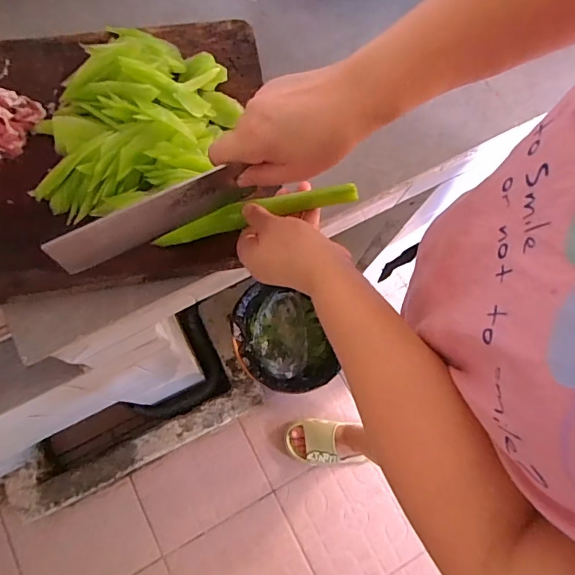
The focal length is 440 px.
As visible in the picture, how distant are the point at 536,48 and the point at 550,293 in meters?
0.206

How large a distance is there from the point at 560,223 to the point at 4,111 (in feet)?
1.611

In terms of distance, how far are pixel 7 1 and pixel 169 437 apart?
83.8cm

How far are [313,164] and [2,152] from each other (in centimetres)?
32.5

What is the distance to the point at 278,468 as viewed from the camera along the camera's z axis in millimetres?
1098

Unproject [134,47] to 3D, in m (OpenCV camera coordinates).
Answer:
(-0.154, -0.242, 0.435)

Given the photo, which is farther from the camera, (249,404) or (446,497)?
(249,404)

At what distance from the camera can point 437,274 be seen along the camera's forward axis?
32.2 centimetres

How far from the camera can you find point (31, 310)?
42.4cm

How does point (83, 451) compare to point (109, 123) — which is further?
point (83, 451)

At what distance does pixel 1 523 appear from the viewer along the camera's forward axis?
1029 millimetres

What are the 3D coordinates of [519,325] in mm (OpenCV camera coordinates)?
(107, 17, 205)

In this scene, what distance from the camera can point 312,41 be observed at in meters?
0.542

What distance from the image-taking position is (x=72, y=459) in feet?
3.503

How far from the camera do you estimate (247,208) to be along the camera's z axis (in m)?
0.400

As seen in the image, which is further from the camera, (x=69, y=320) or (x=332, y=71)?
(x=69, y=320)

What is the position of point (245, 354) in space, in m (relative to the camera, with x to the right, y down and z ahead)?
(-0.089, 0.141, 0.933)

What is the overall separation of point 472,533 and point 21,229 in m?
0.442

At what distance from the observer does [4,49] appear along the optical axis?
0.460 m

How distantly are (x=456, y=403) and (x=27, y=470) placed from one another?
3.317ft

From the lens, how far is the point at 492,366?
8.79 inches

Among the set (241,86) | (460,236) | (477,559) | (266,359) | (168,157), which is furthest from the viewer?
(266,359)

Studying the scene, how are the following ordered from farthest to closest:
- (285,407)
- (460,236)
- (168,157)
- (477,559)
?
(285,407) > (168,157) > (460,236) > (477,559)
